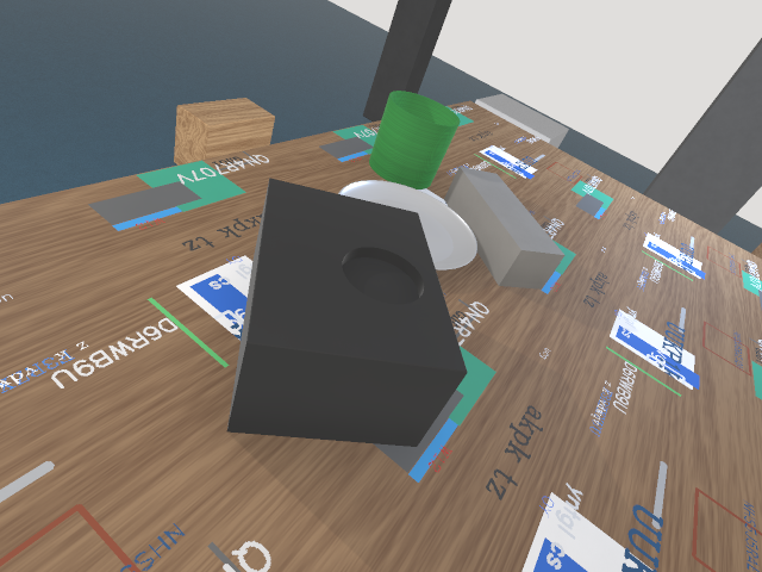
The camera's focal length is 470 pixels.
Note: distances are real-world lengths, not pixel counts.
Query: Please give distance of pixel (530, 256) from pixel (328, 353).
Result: 27 centimetres
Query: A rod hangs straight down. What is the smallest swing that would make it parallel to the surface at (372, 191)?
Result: 67 deg
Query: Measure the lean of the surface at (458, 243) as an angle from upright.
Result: 70 deg
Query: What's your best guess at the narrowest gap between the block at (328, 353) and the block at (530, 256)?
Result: 12 centimetres
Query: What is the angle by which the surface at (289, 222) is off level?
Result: 0 deg
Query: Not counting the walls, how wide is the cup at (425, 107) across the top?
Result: 8 centimetres
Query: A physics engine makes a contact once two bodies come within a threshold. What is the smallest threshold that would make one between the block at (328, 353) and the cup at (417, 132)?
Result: 18 centimetres
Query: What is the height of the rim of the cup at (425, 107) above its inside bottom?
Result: 7 centimetres
